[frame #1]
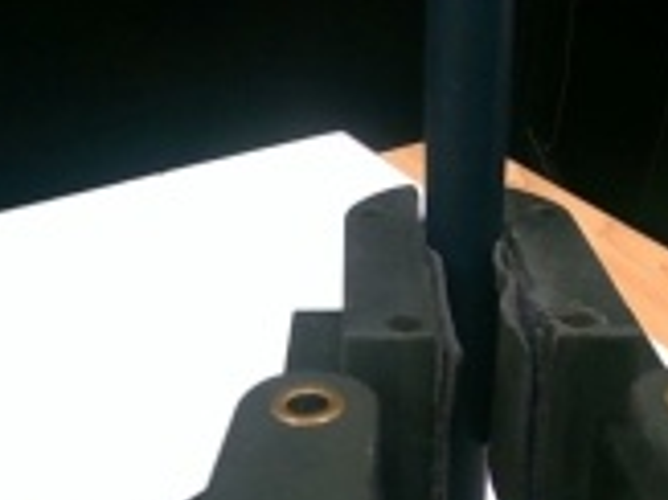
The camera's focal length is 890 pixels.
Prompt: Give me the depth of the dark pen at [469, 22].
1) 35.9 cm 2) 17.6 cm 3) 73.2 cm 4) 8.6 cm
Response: 4

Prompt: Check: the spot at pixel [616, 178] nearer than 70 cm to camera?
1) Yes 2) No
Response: 2

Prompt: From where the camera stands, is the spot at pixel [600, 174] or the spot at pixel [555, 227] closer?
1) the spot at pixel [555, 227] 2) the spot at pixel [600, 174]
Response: 1

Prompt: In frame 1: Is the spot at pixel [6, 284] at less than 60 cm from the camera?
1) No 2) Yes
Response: 2

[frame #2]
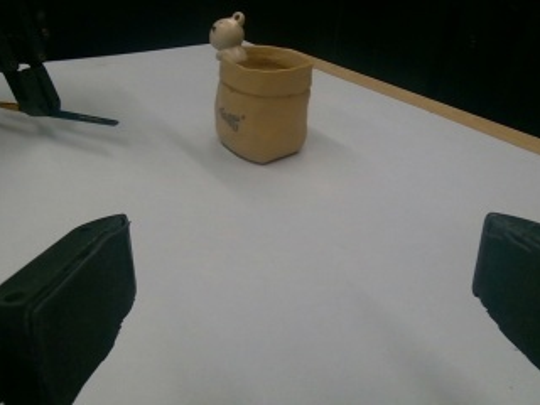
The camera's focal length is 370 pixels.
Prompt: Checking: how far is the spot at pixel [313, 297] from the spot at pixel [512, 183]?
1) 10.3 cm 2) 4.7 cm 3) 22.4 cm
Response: 3

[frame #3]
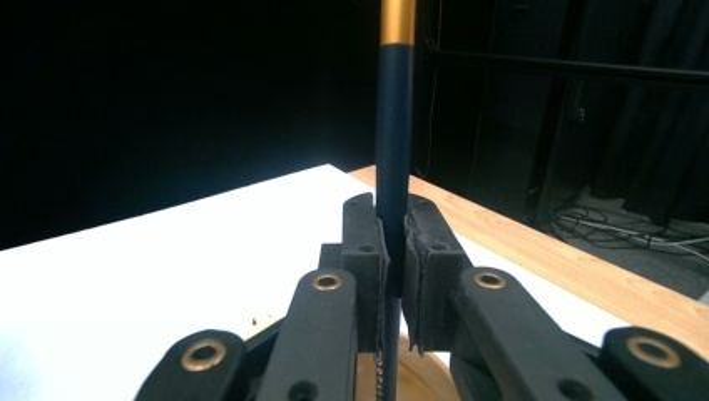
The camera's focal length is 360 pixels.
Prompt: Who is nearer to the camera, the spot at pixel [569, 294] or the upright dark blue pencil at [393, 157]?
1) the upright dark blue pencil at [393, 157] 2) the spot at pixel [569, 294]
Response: 1

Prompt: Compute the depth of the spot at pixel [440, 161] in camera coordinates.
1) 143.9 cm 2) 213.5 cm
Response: 1

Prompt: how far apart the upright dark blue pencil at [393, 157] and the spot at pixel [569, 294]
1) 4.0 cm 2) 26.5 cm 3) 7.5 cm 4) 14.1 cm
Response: 2

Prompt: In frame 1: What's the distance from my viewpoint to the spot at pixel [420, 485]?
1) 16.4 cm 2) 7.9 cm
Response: 2

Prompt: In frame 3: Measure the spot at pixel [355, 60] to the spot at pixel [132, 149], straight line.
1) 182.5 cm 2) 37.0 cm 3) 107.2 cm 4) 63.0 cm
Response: 4

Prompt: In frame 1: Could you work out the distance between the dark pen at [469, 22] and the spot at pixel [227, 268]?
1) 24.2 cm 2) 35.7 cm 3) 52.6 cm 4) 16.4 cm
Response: 2

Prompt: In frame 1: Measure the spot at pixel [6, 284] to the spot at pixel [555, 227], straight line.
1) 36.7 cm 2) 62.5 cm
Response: 1

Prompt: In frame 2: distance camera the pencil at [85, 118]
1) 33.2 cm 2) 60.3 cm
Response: 1

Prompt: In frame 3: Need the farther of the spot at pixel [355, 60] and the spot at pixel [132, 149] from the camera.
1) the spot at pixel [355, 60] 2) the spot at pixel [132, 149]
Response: 1

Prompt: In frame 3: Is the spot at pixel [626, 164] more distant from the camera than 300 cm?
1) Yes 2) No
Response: 2

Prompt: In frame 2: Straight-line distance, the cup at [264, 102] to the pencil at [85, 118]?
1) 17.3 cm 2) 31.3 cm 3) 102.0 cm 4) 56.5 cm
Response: 1

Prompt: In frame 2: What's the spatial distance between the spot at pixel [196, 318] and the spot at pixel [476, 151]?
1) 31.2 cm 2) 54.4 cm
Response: 1

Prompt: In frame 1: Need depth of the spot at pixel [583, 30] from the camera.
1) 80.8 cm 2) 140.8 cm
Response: 2

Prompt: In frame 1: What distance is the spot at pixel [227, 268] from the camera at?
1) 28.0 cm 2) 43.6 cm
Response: 2

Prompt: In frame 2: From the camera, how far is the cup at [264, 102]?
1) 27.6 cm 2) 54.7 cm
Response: 1

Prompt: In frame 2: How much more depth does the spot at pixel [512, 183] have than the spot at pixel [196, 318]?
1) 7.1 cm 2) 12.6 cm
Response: 2

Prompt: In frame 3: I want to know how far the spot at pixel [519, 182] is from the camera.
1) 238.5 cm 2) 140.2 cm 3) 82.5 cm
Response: 2

